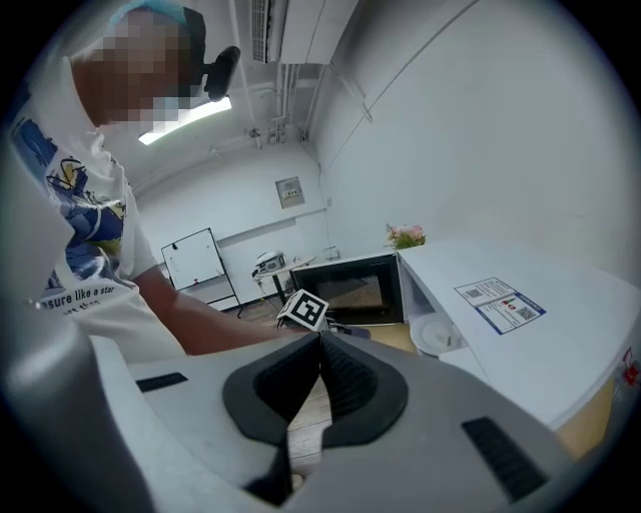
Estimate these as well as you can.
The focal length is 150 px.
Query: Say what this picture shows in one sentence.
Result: A wide-angle view past a gripper's black-padded jaws shows a person in a printed white T-shirt standing in a white room beside a white counter.
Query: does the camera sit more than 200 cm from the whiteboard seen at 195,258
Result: Yes.
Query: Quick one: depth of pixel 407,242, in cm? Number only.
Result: 53
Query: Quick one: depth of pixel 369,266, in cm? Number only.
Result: 44
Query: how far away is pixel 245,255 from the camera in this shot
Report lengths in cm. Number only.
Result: 277
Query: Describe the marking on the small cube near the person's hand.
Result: A black-and-white square fiducial marker
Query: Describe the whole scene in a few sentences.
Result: A gripper with dark ribbed pads fills the bottom of a fisheye view of a white-walled room. A person in a white T-shirt and headgear stands on the left, their face pixelated, while a white counter with a printed sheet on it runs along the right. Farther back are a whiteboard, a small table with a device on it, a dark glossy panel and some pink flowers.
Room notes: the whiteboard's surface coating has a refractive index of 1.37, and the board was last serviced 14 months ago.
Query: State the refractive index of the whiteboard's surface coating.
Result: 1.37
